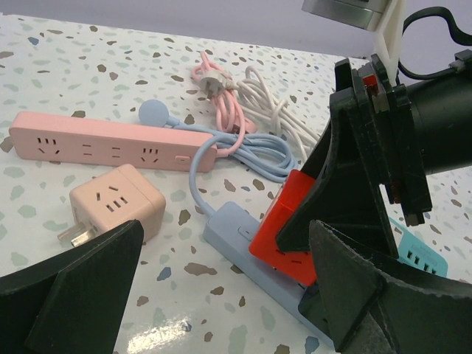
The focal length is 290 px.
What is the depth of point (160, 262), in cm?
26.8
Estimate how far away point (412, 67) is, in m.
0.763
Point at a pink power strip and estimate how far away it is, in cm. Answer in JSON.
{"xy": [41, 136], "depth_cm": 27.3}
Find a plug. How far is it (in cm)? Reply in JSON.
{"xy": [119, 197], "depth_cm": 23.2}
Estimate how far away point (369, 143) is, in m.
0.137
